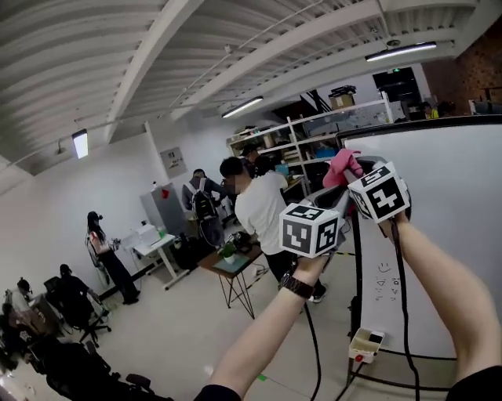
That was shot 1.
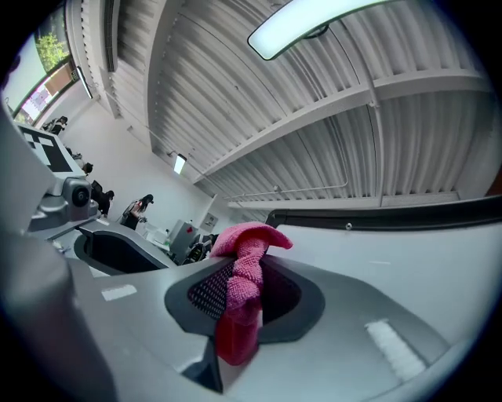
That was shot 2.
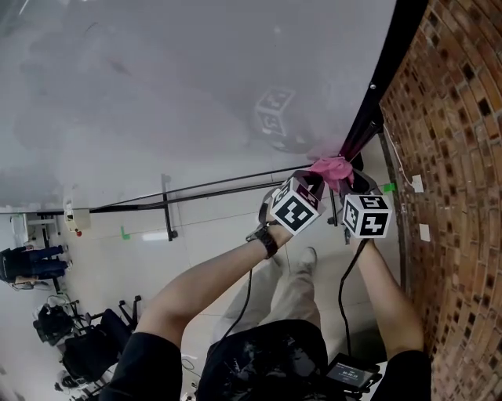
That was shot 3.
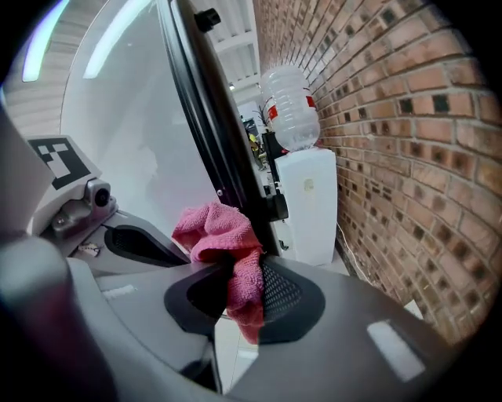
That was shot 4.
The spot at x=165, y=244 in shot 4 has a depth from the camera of 0.11 m.
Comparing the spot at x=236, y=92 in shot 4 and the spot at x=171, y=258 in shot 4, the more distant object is the spot at x=236, y=92 in shot 4.
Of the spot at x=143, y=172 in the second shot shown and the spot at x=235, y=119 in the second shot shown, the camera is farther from the spot at x=143, y=172 in the second shot shown.
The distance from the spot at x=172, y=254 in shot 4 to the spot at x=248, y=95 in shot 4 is 3.73 m.
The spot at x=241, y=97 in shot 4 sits 2.64 m from the camera.
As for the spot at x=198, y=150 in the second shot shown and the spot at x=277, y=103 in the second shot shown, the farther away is the spot at x=198, y=150 in the second shot shown.
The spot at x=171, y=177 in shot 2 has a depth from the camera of 3.23 m.
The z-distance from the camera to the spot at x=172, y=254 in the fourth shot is 0.11 m.
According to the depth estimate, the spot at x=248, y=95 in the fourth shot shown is 2.61 m from the camera.
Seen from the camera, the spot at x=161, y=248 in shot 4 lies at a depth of 0.10 m.
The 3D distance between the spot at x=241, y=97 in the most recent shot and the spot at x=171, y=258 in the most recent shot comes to 3.72 m.
